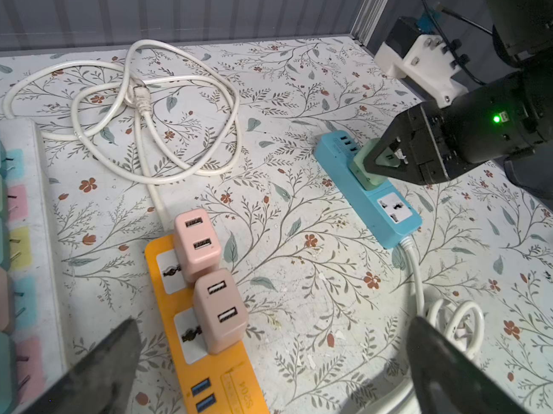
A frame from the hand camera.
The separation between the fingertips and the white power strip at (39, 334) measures 19.1 cm.
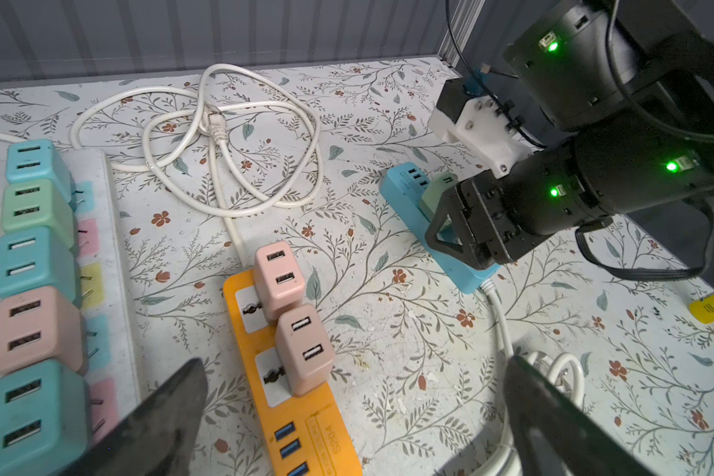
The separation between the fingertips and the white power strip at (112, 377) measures 19.2 cm.
